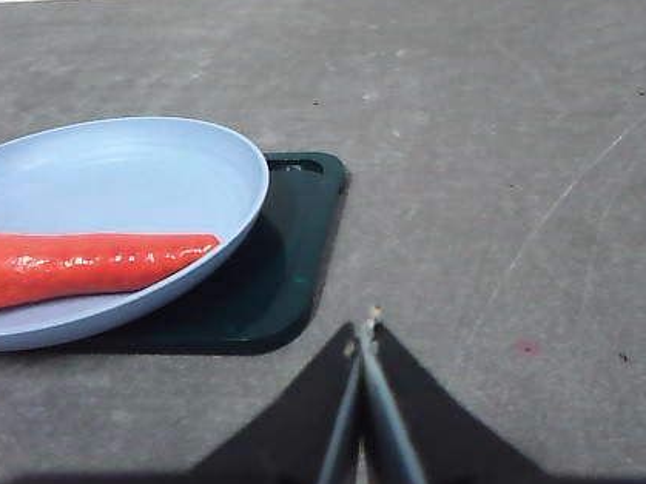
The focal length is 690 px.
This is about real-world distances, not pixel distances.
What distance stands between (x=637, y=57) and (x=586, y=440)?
364 mm

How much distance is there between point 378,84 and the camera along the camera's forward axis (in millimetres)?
523

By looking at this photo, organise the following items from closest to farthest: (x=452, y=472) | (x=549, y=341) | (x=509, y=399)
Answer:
1. (x=452, y=472)
2. (x=509, y=399)
3. (x=549, y=341)

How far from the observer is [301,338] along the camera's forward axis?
0.31 m

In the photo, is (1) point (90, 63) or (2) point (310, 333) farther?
(1) point (90, 63)

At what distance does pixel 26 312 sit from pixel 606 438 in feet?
0.82

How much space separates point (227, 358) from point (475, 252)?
0.429 feet

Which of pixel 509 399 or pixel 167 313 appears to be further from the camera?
pixel 167 313

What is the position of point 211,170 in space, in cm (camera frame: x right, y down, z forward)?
(-6.3, -4.1, 39.6)

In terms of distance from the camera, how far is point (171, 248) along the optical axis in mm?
322

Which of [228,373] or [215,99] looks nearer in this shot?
[228,373]

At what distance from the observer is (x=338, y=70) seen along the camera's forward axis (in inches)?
21.72

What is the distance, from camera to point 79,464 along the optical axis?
26.8 cm

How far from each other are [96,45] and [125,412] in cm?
47.2

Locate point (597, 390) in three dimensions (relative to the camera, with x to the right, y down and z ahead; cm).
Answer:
(10.5, 5.7, 26.5)

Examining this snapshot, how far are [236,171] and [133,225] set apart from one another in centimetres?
6.2

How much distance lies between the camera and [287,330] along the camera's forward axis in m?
0.30

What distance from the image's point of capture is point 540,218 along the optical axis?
1.178 ft

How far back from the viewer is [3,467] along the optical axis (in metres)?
0.27

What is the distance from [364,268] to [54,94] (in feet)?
1.16

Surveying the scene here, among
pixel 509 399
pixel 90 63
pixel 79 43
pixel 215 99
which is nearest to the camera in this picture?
pixel 509 399

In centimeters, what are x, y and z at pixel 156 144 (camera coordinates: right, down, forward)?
(-10.0, -5.9, 42.1)

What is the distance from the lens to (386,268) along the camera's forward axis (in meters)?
0.34
